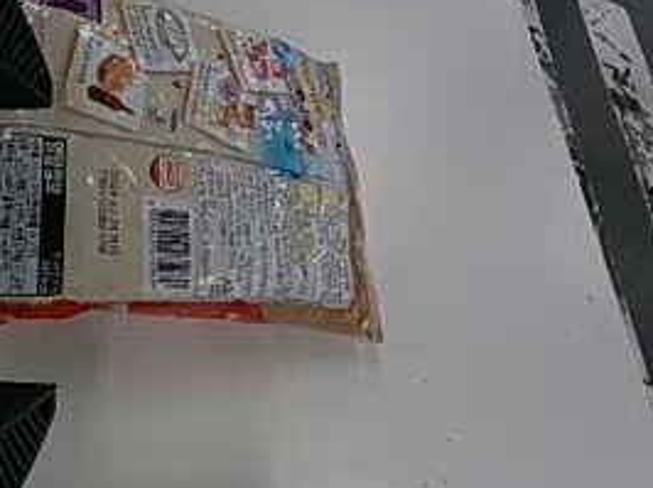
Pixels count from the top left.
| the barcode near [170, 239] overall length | 3.2cm |
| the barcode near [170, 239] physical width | 1.7cm |
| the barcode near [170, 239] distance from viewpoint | 21.2cm |
